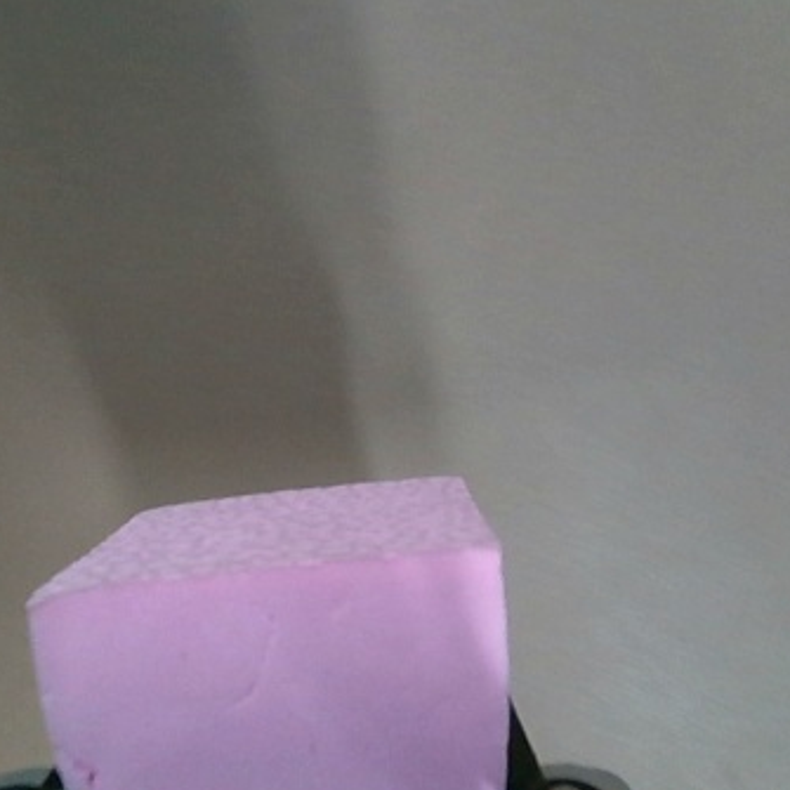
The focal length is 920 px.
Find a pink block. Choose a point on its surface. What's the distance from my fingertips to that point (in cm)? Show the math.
Where the fingertips would meet: pixel (311, 708), depth: about 16.4 cm
Pink block: pixel (274, 668), depth: about 11.4 cm
Ahead = object depth - fingertip depth = 11.4 - 16.4 = -5.0 cm
Right of the fingertips: about -0.1 cm
Down from the fingertips: about -2.3 cm
Total distance = sqrt(ahead^2 + right^2 + down^2) = sqrt((-5.0)^2 + (-0.1)^2 + (-2.3)^2) = 5.5 cm
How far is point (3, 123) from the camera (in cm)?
25.3
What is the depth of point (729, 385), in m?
0.25
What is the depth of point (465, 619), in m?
0.11
